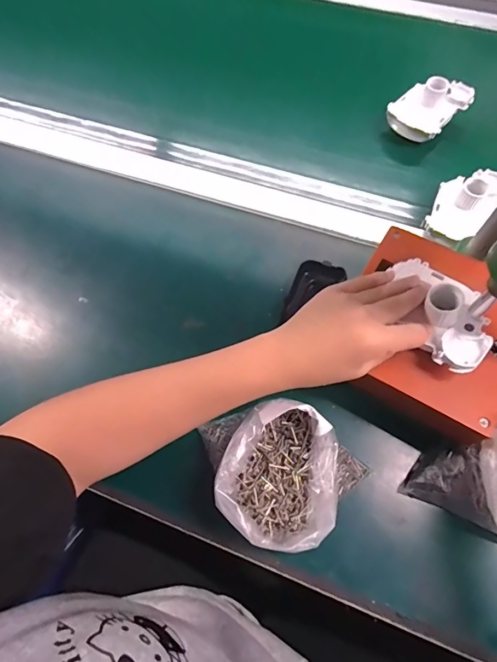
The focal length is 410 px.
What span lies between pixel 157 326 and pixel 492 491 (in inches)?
13.87

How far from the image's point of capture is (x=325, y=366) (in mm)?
307

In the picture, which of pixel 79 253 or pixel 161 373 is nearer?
pixel 161 373

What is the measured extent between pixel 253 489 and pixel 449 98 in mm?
518

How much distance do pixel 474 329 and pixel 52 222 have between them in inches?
18.85

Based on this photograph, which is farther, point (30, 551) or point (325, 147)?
point (325, 147)

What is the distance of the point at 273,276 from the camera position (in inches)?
18.98

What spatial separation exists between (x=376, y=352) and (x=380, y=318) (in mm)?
27

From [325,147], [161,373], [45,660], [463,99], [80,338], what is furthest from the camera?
[325,147]

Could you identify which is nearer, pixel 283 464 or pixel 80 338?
pixel 283 464

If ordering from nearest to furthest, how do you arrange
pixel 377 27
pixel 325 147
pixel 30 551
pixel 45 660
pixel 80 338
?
pixel 45 660
pixel 30 551
pixel 80 338
pixel 377 27
pixel 325 147

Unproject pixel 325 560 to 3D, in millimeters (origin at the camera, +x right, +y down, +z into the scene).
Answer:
(67, 198, 352)

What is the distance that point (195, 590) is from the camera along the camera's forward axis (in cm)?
45.7

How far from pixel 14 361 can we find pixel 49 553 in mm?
233

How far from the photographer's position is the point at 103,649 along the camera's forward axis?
0.23 m

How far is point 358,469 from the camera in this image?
1.209 ft

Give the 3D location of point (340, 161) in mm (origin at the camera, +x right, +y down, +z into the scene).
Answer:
(232, -427, 1028)

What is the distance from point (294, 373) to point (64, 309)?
285 millimetres

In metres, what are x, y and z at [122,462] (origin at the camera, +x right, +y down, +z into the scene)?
(-0.102, 0.106, 0.332)

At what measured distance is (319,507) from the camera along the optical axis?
0.33m

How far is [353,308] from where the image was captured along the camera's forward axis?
30.1 centimetres

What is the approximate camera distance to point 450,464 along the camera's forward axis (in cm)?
35.0

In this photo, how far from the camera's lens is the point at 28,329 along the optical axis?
1.474 feet
